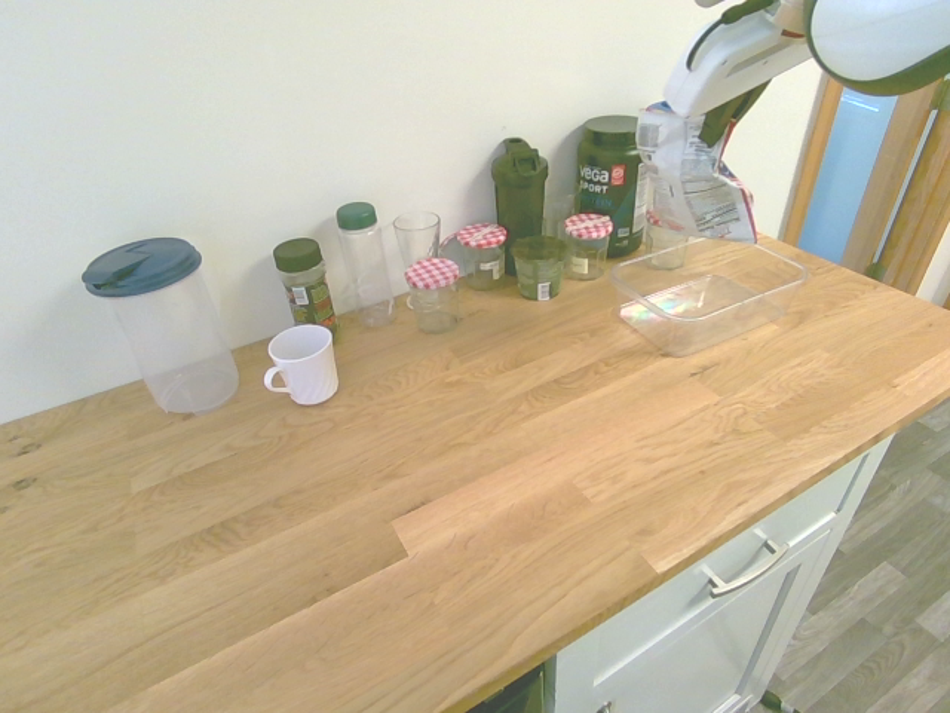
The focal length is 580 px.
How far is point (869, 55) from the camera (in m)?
0.325
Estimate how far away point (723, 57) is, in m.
0.449
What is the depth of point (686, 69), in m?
0.475
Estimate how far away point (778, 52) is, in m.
0.490
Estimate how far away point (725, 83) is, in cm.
48.5
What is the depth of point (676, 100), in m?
0.498
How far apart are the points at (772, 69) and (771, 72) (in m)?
0.004
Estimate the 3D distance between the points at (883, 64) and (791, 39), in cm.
17.1
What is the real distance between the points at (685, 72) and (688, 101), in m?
0.023
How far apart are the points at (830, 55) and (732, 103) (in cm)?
21.7
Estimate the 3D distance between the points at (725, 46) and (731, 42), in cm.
0.5
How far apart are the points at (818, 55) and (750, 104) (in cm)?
23.9
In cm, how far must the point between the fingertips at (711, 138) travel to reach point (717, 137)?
2.6
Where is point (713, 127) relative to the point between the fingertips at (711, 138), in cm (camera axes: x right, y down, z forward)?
-1.0, -0.2, -2.8
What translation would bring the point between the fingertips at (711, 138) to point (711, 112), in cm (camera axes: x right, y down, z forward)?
-1.6, -1.2, -3.9
